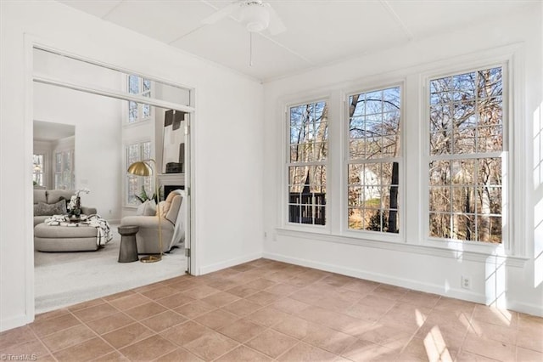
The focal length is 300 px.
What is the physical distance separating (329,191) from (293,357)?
2463 mm

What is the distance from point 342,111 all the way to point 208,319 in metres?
2.96

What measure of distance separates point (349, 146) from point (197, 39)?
2299 mm

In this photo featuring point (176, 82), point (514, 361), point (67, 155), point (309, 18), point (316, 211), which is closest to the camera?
point (514, 361)

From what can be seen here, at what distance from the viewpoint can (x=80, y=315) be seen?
2.73m

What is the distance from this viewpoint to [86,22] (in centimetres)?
290

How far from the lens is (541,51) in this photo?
2.73m

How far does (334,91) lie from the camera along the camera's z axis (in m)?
4.11

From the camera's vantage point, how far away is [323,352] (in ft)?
7.02

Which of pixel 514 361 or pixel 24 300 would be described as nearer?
pixel 514 361

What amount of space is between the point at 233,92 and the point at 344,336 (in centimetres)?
348

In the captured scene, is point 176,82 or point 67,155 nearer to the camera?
point 176,82

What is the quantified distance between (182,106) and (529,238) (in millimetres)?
3947

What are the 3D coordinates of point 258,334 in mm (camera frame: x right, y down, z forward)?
(-106, 1229, 2406)

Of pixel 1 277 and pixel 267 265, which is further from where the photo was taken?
pixel 267 265

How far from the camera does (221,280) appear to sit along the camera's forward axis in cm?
375

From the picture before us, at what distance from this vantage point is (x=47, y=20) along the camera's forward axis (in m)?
2.66

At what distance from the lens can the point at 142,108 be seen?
699 cm

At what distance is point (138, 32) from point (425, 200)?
369 cm

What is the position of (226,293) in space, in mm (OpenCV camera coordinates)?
(-492, 1242, 3312)

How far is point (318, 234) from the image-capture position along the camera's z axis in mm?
4250

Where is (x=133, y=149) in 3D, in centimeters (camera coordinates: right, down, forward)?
(-327, -75, 710)

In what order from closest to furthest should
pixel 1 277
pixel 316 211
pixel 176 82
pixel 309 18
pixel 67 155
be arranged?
pixel 1 277 < pixel 309 18 < pixel 176 82 < pixel 316 211 < pixel 67 155
